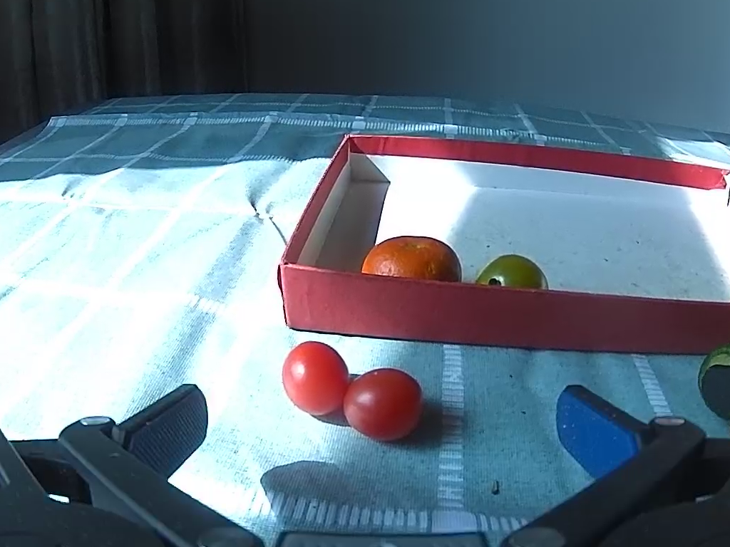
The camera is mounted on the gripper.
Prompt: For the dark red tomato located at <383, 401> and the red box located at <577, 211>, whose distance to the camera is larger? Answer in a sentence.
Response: That's the red box.

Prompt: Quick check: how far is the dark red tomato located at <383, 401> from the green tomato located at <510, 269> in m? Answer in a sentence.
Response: My estimate is 0.088 metres.

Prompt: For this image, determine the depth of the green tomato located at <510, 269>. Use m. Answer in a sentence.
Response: The green tomato located at <510, 269> sits about 0.229 metres away.

